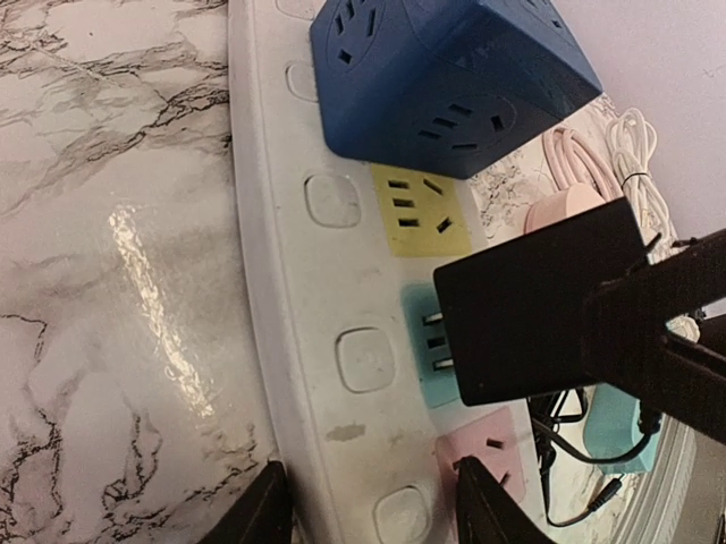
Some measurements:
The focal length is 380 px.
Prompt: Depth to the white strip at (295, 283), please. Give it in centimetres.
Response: approximately 9cm

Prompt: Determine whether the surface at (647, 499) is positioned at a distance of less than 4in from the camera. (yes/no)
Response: no

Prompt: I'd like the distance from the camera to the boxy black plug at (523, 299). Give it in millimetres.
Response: approximately 76mm

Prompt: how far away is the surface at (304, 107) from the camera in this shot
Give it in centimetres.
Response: approximately 10cm

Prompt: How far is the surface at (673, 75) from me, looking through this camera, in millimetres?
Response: approximately 424mm

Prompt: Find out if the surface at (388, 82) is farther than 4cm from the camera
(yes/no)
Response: yes

